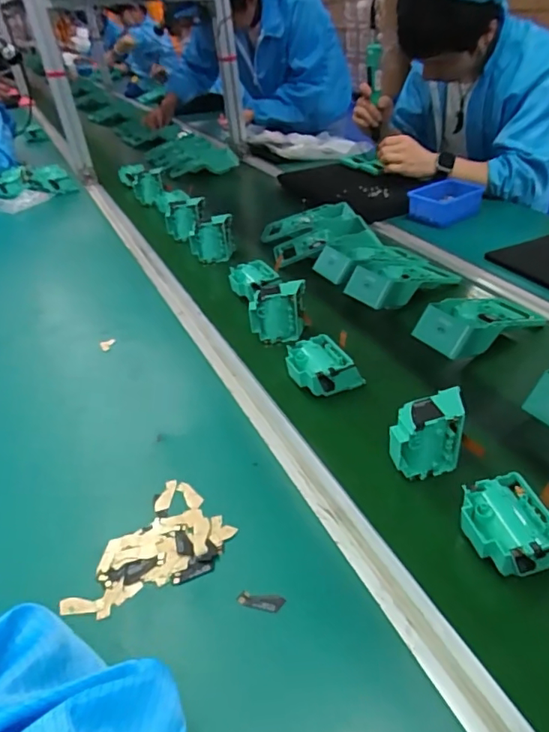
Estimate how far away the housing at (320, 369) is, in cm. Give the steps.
Edge pixels: (289, 376), (351, 358)
Actual span ~ 7.8 cm
Span in pixels = sqrt((351 - 289)**2 + (376 - 358)**2) = 65 px
Focal length ~ 520 px
Distance = focal length * actual span / span in pixels = 520 * 7.8 / 65 = 62.4 cm
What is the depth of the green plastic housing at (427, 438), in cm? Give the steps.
Edge pixels: (439, 391), (439, 476)
Actual span ~ 8.2 cm
Span in pixels = 476 - 391 = 85 px
Distance = focal length * actual span / span in pixels = 520 * 8.2 / 85 = 50.2 cm
